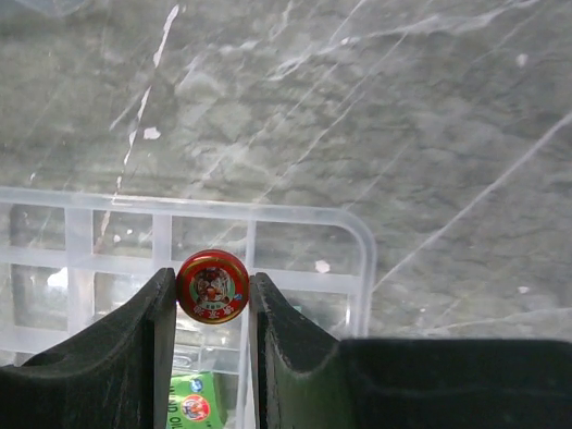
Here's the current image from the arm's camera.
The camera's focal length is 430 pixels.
Q: Estimate how far the green Wind Oil carton at 196,411 sits to the left or right of the gripper tips. I need it in cm.
A: 1.5 centimetres left, roughly.
